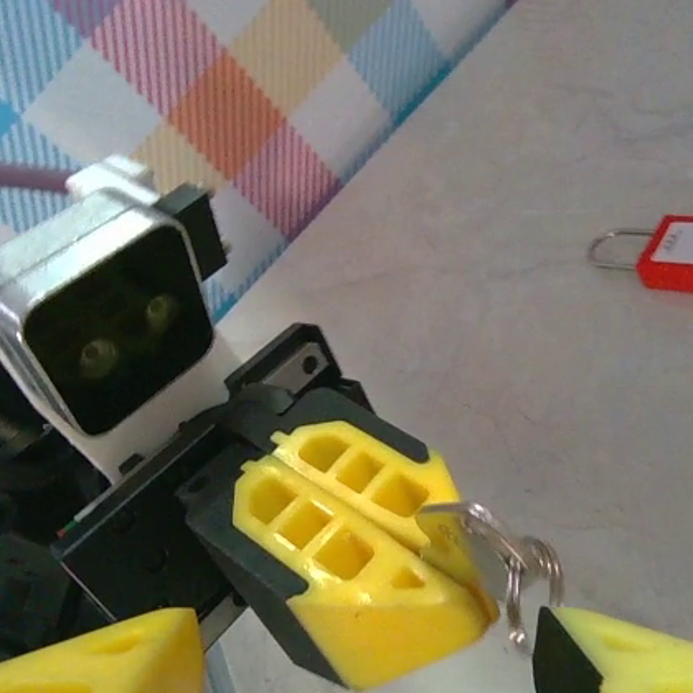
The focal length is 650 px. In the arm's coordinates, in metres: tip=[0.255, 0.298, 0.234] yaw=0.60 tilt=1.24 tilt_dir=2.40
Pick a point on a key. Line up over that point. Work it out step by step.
Key: at (471, 535)
Spot straight below the gripper: below the picture
Error right in the picture ~ 0.008 m
Error up in the picture ~ 0.025 m
Picture right, in the arm's axes = (cos(yaw), sin(yaw)) = (cos(0.60), sin(0.60)) = (0.825, 0.565)
Picture up, in the arm's axes = (-sin(yaw), cos(yaw)) = (-0.565, 0.825)
Move = error right * picture right + error up * picture up = 0.008 * (0.825, 0.565) + 0.025 * (-0.565, 0.825) = (-0.008, 0.025) m
New position = tip + move = (0.255, 0.298) + (-0.008, 0.025) = (0.247, 0.323) m
Length of the move = sqrt((-0.008)**2 + 0.025**2) = 0.026 m
Already lined up (within 0.02 m)? 0.026 >= 0.02, so no
